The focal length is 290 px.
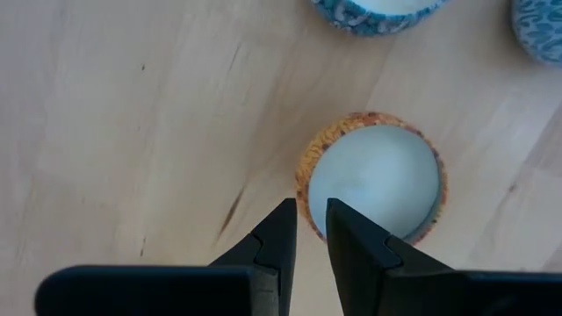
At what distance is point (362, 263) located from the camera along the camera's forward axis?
0.068m

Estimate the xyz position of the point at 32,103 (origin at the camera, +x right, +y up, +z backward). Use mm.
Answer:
(-119, 27, -133)

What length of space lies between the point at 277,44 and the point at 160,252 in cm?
12.3

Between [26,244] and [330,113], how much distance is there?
0.565ft

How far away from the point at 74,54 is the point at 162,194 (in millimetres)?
76

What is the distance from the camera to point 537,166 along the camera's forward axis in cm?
15.2

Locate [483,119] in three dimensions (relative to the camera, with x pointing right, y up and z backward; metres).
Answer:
(0.103, 0.021, -0.145)

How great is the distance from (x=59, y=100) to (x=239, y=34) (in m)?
0.091

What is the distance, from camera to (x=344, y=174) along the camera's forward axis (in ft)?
0.376

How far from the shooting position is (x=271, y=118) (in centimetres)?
14.0

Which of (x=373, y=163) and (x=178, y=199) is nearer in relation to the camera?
(x=373, y=163)

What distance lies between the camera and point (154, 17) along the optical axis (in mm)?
127

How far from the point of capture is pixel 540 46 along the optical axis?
11.9 cm

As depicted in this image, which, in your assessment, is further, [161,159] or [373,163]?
[161,159]

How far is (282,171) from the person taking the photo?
146mm

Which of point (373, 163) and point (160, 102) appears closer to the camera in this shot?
point (373, 163)

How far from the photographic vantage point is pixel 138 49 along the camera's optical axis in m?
0.130

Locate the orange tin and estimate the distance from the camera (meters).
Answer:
(373, 175), 0.113 meters
